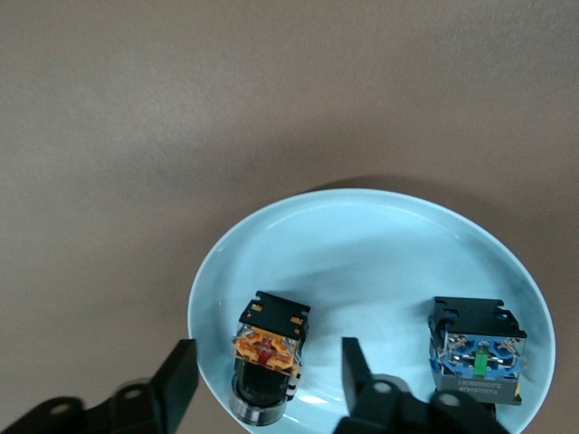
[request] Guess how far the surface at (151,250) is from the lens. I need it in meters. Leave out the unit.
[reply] 0.209
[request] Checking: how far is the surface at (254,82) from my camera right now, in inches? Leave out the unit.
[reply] 6.3
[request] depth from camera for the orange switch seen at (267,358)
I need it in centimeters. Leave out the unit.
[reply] 18.0
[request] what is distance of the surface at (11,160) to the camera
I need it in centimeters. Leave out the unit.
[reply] 20.6
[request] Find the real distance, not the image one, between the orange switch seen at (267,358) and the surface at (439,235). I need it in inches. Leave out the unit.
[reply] 4.1
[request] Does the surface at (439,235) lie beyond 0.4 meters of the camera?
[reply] No
